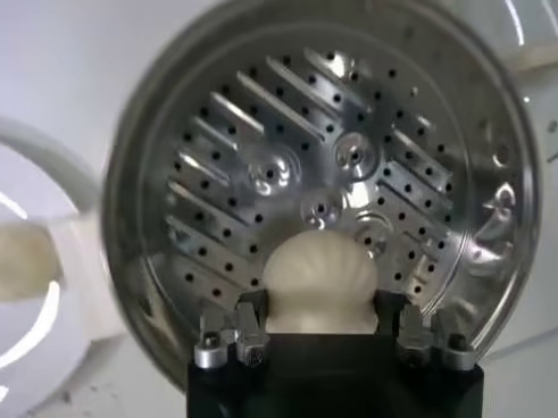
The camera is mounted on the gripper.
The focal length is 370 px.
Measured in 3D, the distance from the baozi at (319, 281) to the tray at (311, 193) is 9.0 cm.
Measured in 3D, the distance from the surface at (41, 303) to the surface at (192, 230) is 24.1 cm.
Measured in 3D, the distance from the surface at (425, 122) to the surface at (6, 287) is 45.0 cm.
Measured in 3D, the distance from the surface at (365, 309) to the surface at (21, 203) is 36.1 cm.
